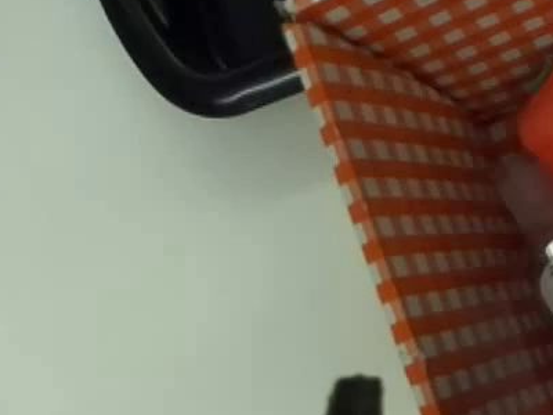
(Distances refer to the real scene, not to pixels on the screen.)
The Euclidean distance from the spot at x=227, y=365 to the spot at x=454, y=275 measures 14.0 cm.
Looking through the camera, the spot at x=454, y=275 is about 26.3 cm away.
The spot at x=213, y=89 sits 35.4 cm from the camera.
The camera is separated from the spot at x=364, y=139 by 25.6 cm.
